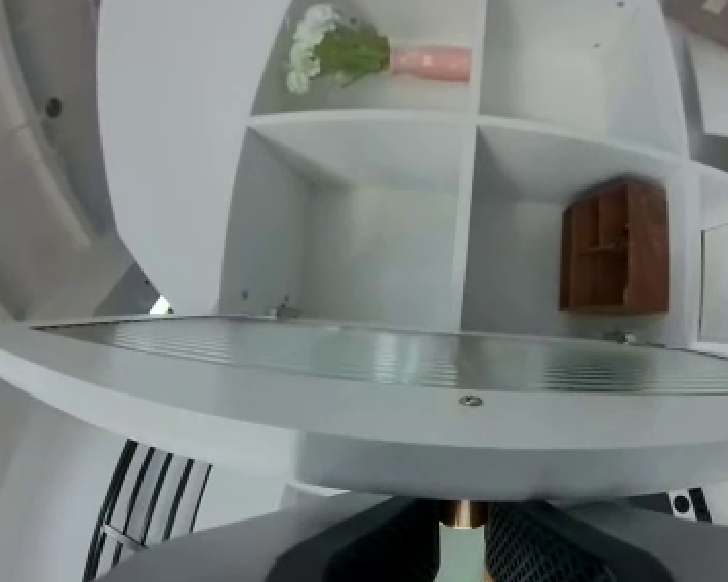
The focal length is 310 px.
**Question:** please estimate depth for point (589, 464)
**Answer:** 5.9 cm

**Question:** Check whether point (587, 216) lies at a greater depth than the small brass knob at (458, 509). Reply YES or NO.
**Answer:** YES

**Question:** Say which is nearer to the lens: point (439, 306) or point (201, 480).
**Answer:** point (439, 306)

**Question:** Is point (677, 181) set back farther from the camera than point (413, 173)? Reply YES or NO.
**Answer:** NO

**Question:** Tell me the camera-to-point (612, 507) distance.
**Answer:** 5.6 cm

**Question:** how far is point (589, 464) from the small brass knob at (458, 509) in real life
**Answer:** 4.8 cm

